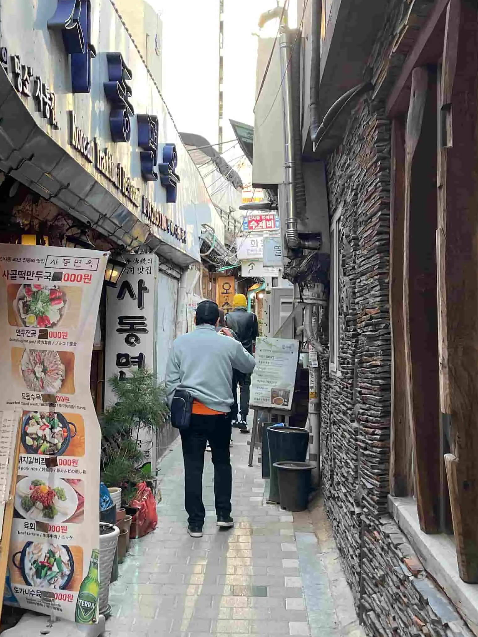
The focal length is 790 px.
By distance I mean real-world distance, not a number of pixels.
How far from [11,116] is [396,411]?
2.71 metres

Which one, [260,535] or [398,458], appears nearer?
[398,458]

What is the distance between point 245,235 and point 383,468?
14407 millimetres

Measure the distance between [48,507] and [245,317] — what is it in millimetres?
9311

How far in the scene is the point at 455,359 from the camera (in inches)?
121

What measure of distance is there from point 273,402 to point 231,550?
2.36 m

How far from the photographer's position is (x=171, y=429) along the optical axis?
40.6 ft

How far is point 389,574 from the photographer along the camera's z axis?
4.19m

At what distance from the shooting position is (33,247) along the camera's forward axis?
16.3 ft

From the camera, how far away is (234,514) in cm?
846

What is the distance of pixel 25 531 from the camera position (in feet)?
16.3

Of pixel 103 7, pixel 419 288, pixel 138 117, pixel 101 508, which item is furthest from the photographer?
pixel 138 117

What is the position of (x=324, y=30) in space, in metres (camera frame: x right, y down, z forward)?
(0.58, -1.98, 5.44)

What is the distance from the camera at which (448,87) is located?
2.99 metres

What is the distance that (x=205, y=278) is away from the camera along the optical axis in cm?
2430

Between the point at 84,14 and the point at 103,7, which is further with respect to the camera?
the point at 103,7

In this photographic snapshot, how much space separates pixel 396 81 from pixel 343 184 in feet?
7.96

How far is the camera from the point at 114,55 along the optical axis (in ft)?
24.9

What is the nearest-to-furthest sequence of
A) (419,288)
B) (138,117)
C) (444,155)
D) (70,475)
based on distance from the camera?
(444,155) → (419,288) → (70,475) → (138,117)

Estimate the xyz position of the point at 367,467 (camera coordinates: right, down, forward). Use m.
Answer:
(0.80, 0.93, 5.02)

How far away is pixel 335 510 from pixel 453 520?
13.9 feet

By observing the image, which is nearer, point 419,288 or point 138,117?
point 419,288

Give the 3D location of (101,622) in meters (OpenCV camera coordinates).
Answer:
(-0.88, 1.95, 5.09)
